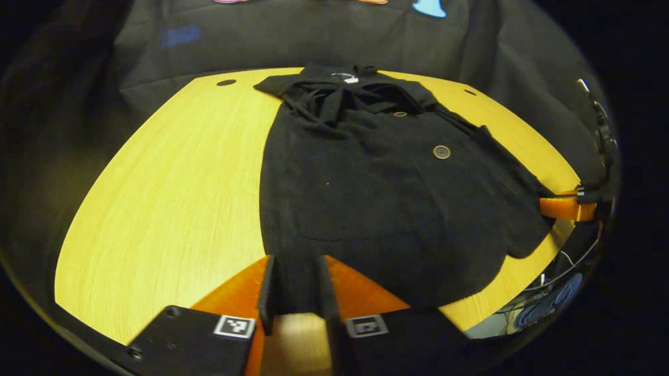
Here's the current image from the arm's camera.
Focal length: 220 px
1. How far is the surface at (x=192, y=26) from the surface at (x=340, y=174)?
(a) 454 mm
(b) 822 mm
b
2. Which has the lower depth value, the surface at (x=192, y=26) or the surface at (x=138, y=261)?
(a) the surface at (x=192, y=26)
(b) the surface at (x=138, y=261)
b
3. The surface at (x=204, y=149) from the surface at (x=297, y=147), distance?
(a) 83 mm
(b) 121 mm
b
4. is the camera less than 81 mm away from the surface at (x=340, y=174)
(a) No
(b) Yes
a
